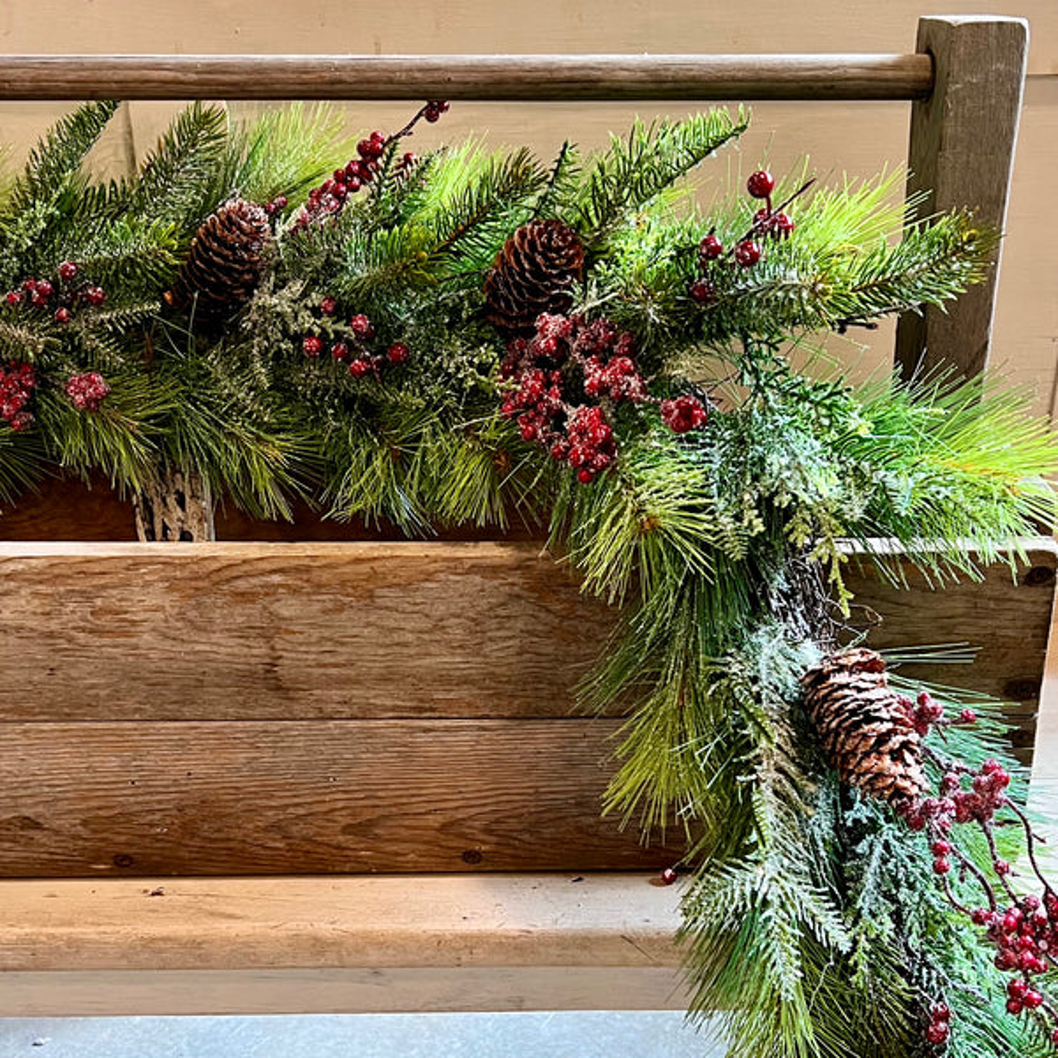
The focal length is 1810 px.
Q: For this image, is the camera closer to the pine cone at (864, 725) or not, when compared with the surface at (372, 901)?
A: yes
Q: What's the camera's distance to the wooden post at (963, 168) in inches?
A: I'd say 36.3 inches.
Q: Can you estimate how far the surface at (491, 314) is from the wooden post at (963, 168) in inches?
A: Straight line: 9.9 inches.
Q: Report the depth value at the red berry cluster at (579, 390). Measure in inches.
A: It's about 35.6 inches away.
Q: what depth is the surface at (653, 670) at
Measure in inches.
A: Approximately 35.2 inches.
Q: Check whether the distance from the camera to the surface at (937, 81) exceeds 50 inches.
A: no
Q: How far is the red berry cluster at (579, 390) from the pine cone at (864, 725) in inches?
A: Straight line: 8.8 inches.
